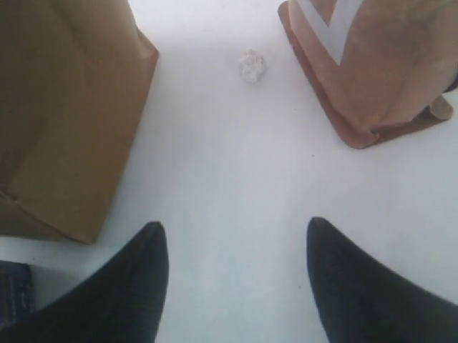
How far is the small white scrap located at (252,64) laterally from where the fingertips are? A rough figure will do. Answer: 0.02 m to the right
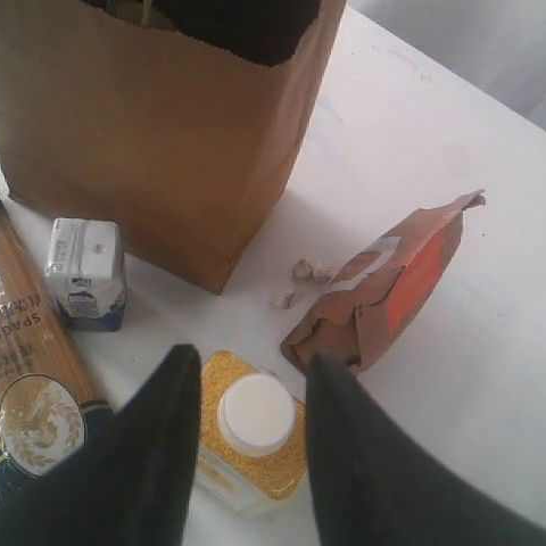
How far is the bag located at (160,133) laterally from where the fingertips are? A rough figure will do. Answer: 0.05 m to the left
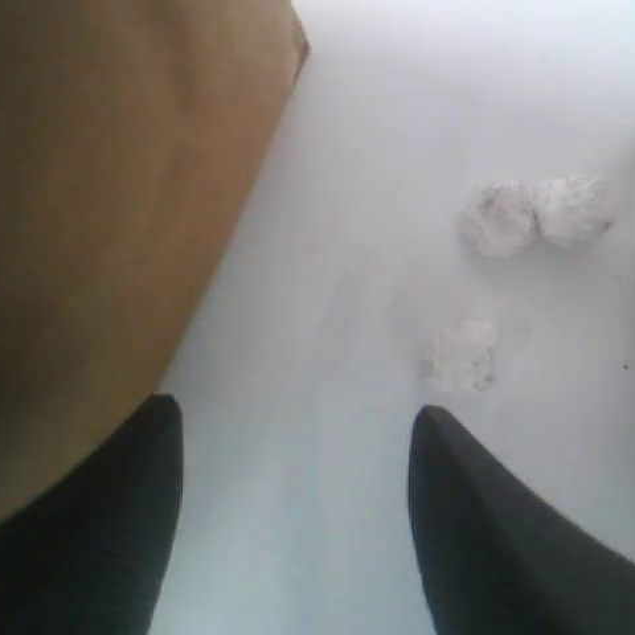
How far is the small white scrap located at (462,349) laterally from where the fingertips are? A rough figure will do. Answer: 0.04 m to the right
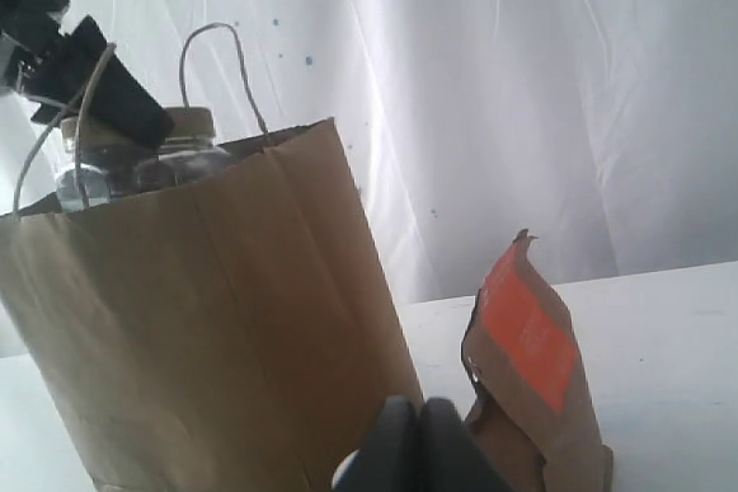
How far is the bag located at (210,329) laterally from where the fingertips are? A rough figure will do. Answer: 0.10 m to the left
